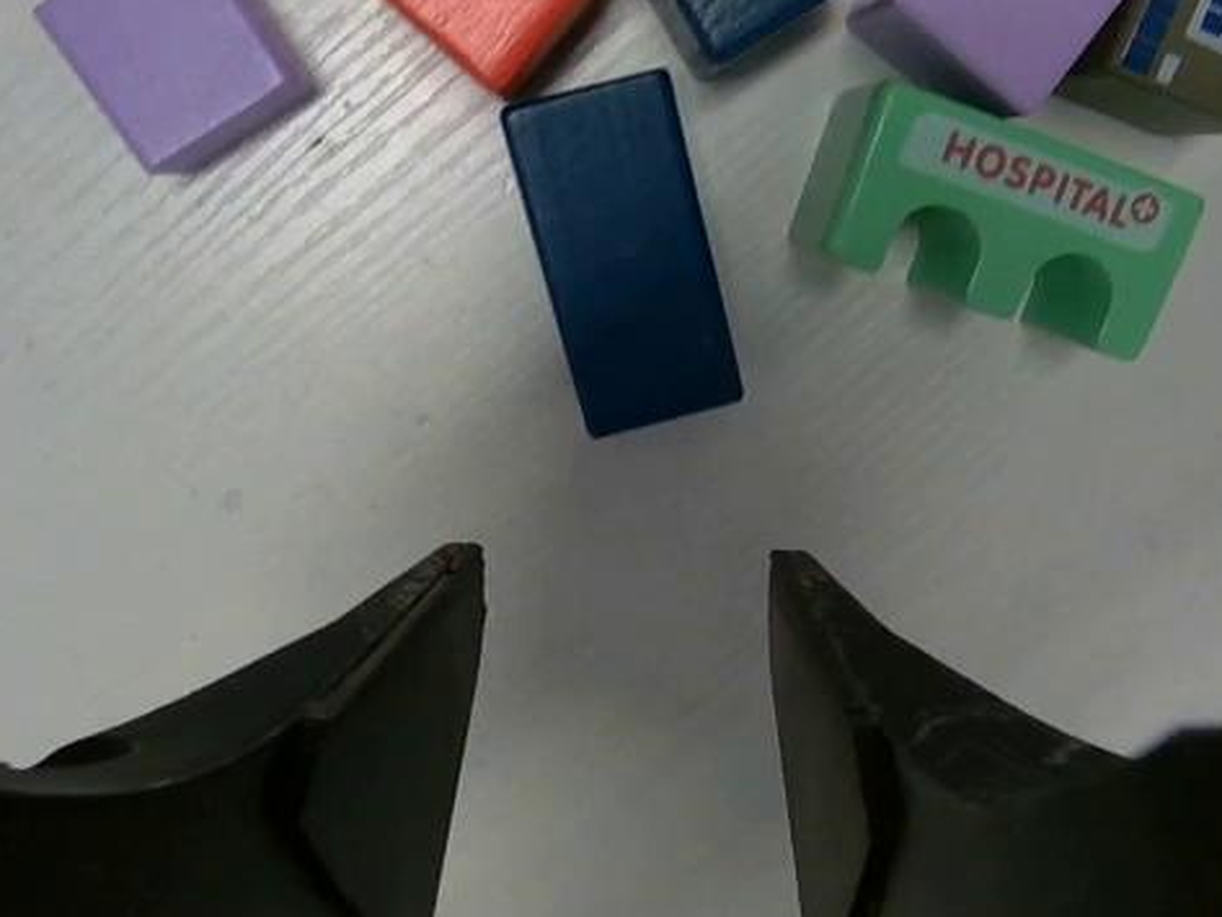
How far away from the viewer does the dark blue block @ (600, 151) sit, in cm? ~17.1 cm.
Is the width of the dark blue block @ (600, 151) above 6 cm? Nope.
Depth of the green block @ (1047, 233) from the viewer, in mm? ~166 mm.
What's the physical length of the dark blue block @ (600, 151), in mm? ~58 mm.
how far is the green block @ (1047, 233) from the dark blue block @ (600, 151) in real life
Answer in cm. ~7.5 cm.
